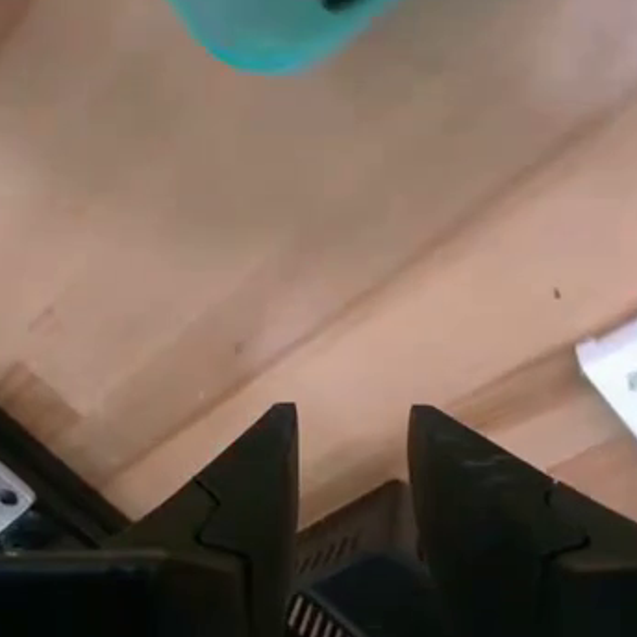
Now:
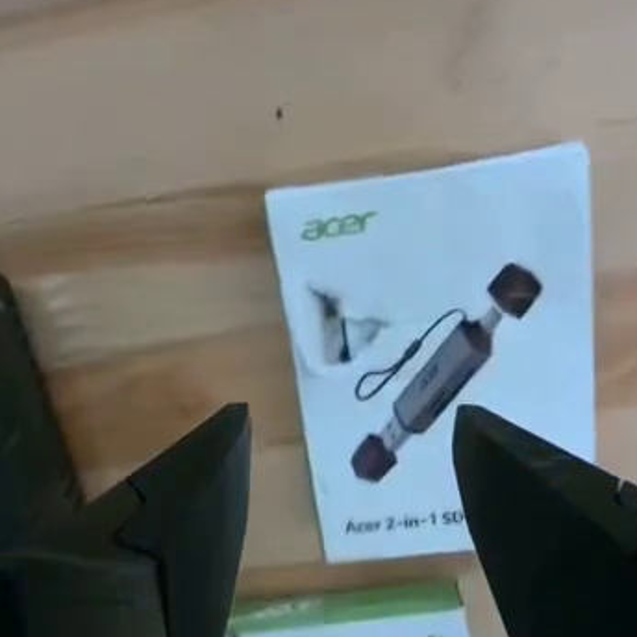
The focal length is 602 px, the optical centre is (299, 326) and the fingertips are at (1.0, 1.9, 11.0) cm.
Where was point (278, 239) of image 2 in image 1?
[609, 394]
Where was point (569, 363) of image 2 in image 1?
out of view
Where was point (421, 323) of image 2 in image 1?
out of view
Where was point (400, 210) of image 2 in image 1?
out of view
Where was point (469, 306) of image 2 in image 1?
out of view
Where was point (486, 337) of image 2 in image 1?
out of view
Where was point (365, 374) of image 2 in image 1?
out of view
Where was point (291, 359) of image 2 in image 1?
out of view
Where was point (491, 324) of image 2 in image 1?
out of view
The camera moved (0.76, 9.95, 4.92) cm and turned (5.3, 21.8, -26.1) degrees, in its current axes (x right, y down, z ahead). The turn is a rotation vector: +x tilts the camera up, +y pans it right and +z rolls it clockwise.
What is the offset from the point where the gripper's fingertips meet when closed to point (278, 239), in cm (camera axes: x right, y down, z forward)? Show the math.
Same point in image 1: (609, 394)
Lens distortion: small
Corrected for the turn = (609, 394) rotated by (-5.3, -21.8, 26.1) degrees = (300, 512)
Disparity in y = 512 − 239 = 273 px
Pixels from centre = 512 − 326 = 186 px
Depth = (focal length × move down − pixels from centre × move ahead) ÷ disparity = (602 × 9.95 − 186 × 4.92) ÷ 273 = (5989.9 − 915.12) ÷ 273 = 5074.78 ÷ 273 = 18.6 cm
Right of the camera = (x − centre x) × depth ÷ focal length = (278 − 299) × 18.6 ÷ 602 = -0.6 cm
Down from the camera = (y − centre y) × depth ÷ focal length = (239 − 326) × 18.6 ÷ 602 = -2.7 cm
From the fingertips = (right, down, depth) − fingertips = (-0.6, -2.7, 18.6) − (1.0, 1.9, 11.0) = (-1.6, -4.6, 7.6) cm
Between the fingers? no
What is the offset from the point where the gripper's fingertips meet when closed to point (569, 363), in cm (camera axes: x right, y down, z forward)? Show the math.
Same point in image 1: out of view, so can't triangulate
Depth ≈ 19.6 cm
Right of the camera = (x − centre x) × depth ÷ focal length = (569 − 299) × 19.6 ÷ 602 = 8.8 cm
Down from the camera = (y − centre y) × depth ÷ focal length = (363 − 326) × 19.6 ÷ 602 = 1.2 cm
From the fingertips = (right, down, depth) − fingertips = (8.8, 1.2, 19.6) − (1.0, 1.9, 11.0) = (7.8, -0.7, 8.6) cm
Between the fingers? no
